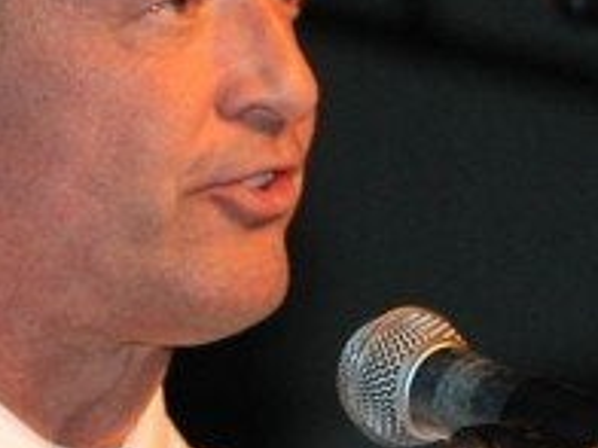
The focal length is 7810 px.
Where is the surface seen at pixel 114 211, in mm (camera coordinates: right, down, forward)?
(-120, -8, 5100)

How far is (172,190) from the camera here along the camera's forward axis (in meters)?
5.06

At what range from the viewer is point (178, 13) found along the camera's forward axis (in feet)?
16.9

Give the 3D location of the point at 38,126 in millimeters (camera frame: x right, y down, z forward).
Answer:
(-174, -65, 5214)

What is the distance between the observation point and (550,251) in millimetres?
8544

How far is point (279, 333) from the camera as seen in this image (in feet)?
26.2

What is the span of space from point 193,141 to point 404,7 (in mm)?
3217

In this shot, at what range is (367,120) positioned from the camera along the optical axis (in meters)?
8.20

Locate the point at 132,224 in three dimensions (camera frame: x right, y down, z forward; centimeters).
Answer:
(-11, 0, 508)

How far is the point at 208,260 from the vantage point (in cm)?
502

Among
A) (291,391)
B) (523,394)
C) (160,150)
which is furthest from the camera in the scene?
(291,391)

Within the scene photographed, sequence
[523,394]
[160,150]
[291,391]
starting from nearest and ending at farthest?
[523,394] < [160,150] < [291,391]

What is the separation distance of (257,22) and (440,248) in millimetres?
3207

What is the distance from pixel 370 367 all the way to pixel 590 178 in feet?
13.7

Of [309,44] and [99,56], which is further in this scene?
[309,44]

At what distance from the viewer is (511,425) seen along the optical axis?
4273mm

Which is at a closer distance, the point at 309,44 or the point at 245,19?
the point at 245,19

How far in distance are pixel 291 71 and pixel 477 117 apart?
335 cm

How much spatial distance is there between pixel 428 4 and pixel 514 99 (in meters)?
0.20

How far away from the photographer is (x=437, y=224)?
834 centimetres

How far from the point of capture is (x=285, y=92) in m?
5.09

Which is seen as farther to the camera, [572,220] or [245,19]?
[572,220]

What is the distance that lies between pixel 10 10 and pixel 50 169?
14 centimetres
